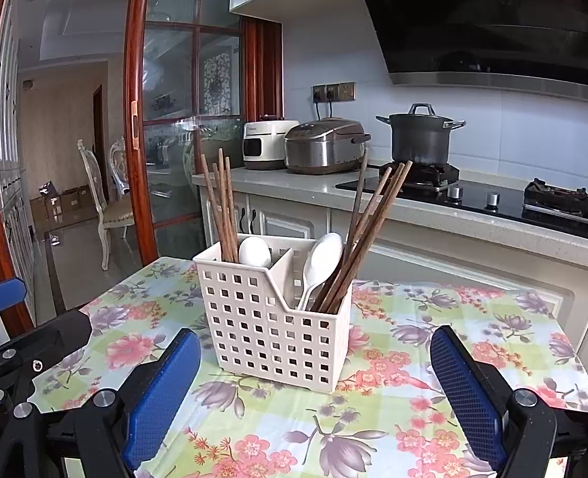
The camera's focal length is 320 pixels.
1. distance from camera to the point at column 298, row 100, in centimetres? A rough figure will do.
The depth is 164 cm.
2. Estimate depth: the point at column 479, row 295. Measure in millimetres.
It's 492 mm away.
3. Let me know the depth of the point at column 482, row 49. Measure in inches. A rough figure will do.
31 in, roughly.
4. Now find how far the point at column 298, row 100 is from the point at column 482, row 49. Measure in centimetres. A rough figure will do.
Roughly 103 cm in a straight line.
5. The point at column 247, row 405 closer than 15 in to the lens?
Yes
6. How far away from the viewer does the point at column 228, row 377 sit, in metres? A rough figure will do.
I'd say 0.35 m.
